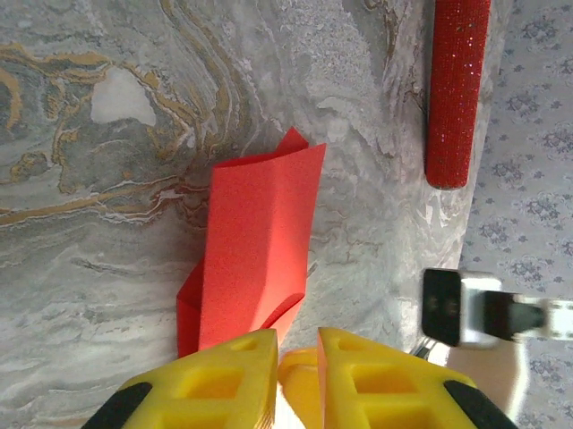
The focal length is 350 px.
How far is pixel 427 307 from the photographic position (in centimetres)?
21.3

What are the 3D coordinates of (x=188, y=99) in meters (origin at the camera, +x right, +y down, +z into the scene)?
(-0.038, -0.043, 0.131)

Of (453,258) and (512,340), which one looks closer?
(512,340)

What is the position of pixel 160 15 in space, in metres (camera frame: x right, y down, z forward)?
(-0.043, -0.067, 0.116)

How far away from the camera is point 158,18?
116mm

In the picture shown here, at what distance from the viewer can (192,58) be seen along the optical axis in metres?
0.129

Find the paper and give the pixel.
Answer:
[260,242]

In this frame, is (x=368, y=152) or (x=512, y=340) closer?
(x=512, y=340)

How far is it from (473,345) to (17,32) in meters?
0.225

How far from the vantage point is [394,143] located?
0.286 metres

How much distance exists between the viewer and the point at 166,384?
0.063 meters

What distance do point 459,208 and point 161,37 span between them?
0.505 meters

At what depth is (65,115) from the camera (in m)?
0.101

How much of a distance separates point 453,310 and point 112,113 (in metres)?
0.189

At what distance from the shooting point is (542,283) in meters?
0.622

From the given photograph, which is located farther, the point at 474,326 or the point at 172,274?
the point at 474,326

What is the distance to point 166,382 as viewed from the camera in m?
0.063

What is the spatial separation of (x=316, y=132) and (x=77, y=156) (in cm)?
12.6
